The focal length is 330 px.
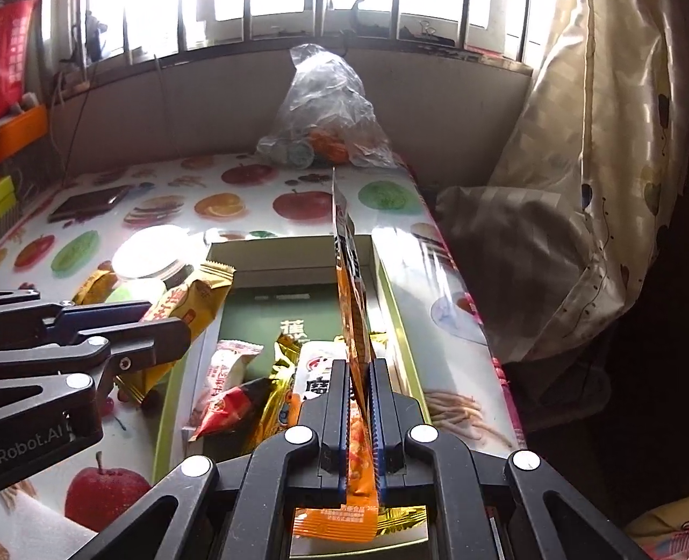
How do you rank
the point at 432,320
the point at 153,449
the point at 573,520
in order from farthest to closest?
the point at 432,320 > the point at 153,449 > the point at 573,520

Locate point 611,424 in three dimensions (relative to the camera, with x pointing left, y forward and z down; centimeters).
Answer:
(-61.0, 51.8, 33.0)

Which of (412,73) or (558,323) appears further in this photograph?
(412,73)

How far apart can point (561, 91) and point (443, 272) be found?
1.657ft

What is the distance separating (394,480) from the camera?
2.61 inches

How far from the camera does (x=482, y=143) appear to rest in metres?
0.617

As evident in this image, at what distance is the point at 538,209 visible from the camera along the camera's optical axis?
48.7cm

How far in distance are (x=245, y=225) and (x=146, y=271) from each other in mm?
173

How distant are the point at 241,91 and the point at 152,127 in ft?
0.697

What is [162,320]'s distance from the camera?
121mm

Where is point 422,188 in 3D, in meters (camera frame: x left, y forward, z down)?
(-0.166, 0.675, -0.196)

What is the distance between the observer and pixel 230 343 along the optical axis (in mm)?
223

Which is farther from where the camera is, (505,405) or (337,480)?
(505,405)

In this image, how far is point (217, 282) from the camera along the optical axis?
0.146 m

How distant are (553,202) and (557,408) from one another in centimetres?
39.5

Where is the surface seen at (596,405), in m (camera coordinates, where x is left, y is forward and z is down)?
(-0.538, 0.517, 0.269)

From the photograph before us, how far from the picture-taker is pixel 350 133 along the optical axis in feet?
1.430

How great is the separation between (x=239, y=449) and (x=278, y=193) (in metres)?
0.351

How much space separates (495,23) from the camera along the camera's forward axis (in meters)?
0.514

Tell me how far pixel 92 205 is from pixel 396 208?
491mm

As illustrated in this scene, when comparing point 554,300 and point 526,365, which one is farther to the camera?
point 526,365

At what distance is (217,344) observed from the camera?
22.4cm

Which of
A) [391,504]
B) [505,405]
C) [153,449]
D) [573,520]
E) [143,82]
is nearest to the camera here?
[573,520]
